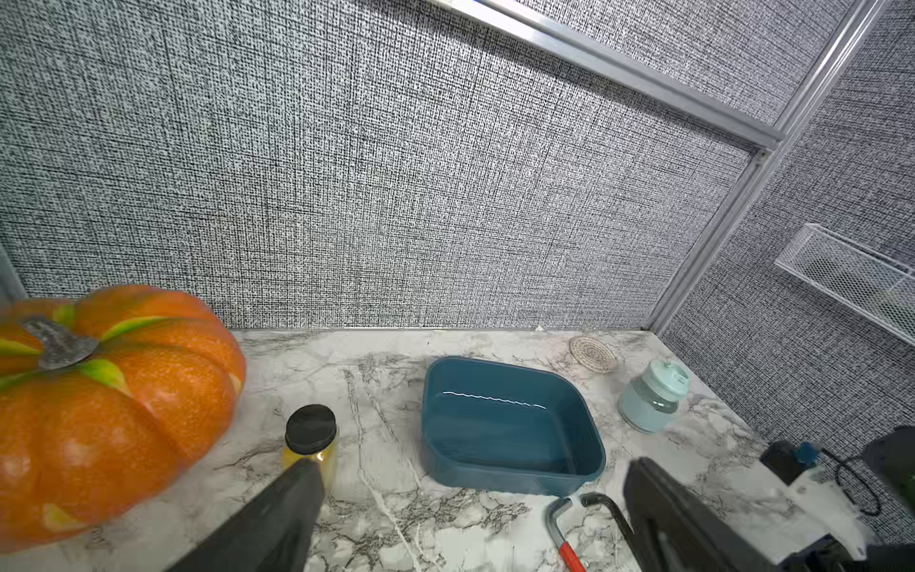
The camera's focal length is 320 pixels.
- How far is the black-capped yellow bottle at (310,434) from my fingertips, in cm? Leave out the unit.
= 25.0
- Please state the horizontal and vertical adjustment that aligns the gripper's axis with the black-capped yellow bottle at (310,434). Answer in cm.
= left 14.1; down 15.1
